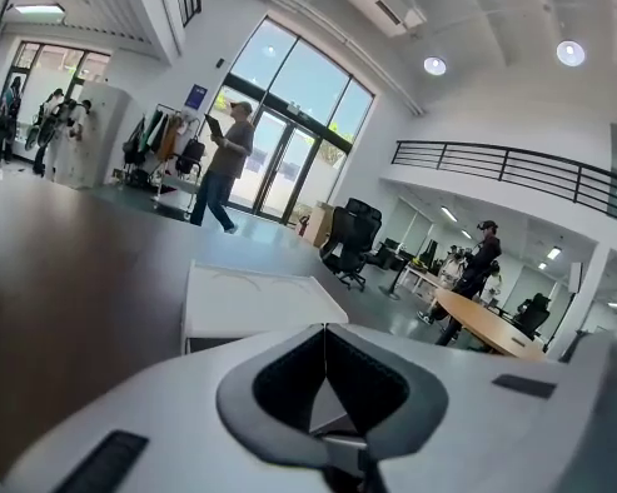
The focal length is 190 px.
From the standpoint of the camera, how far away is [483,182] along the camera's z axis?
282.5 centimetres

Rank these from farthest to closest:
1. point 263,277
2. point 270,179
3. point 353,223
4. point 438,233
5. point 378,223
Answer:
1. point 438,233
2. point 270,179
3. point 378,223
4. point 353,223
5. point 263,277

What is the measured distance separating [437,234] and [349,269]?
6838 millimetres

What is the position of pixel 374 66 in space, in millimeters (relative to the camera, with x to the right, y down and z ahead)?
(1600, -4533, 3407)

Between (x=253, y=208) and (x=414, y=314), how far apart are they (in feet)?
13.49

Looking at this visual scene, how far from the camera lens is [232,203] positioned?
13.913 feet

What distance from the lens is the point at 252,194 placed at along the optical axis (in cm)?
434.9

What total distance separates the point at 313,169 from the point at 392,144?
2624mm

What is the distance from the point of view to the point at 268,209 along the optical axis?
4.66m

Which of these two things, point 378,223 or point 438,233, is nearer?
point 378,223

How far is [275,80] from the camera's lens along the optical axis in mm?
3394

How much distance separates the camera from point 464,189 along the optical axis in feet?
10.36

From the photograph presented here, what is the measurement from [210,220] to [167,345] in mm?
3209

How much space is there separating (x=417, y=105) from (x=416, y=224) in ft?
14.21

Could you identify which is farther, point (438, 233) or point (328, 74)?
point (438, 233)

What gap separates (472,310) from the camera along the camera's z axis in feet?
3.67

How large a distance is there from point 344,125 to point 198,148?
3.67 meters

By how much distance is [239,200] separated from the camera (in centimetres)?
428.9

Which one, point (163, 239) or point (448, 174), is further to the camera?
point (448, 174)

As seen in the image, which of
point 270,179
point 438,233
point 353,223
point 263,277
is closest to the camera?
point 263,277

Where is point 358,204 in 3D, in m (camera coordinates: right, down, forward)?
(0.539, -0.453, 1.961)

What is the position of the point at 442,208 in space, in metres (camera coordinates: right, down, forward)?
(3.973, -1.096, 4.761)

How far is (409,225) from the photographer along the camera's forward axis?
6.62 m
